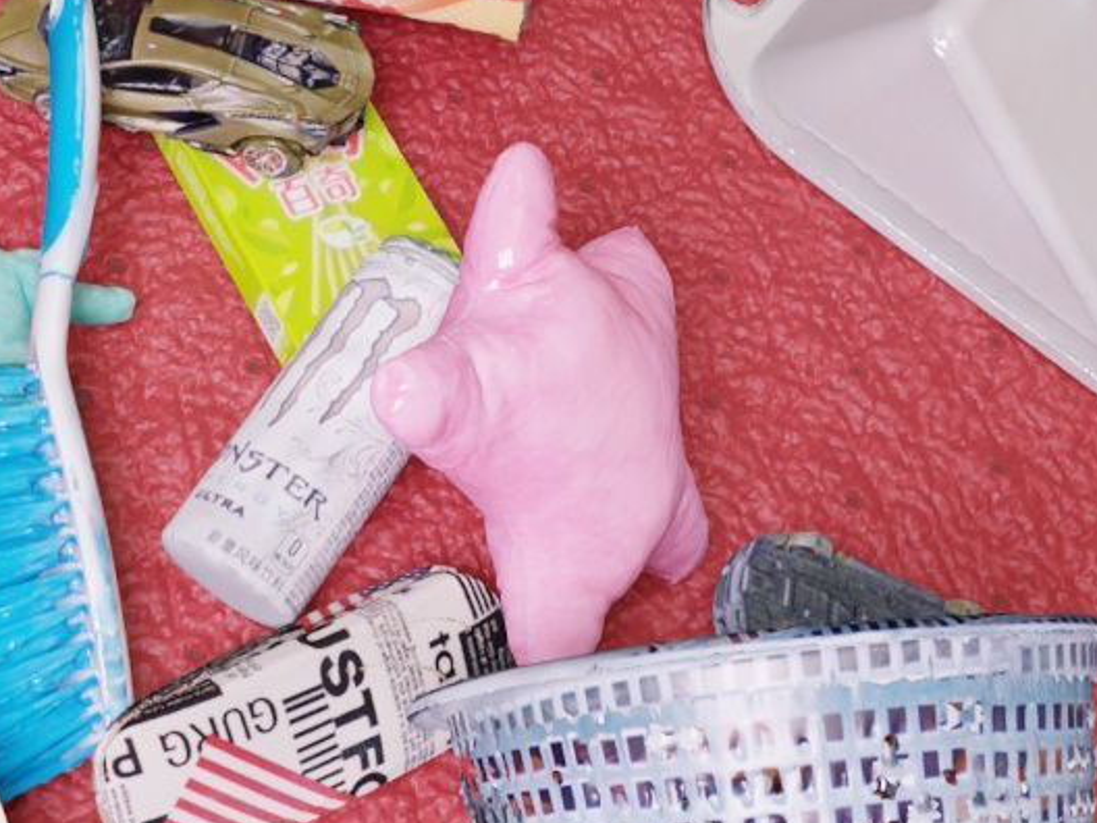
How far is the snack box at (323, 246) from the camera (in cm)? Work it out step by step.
Opposite edges: (161, 138), (287, 362)
Real size ~ 10.6 cm
Size in pixels = sqrt((287 - 161)**2 + (362 - 138)**2) = 257 px
Focal length ~ 1910 px
Depth = focal length * real size / size in pixels = 1910 * 10.6 / 257 = 78.8 cm
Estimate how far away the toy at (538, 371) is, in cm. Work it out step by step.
Opposite edges: (479, 193), (693, 569)
Real size ~ 15.6 cm
Size in pixels = sqrt((693 - 479)**2 + (569 - 193)**2) = 433 px
Depth = focal length * real size / size in pixels = 1910 * 15.6 / 433 = 68.8 cm
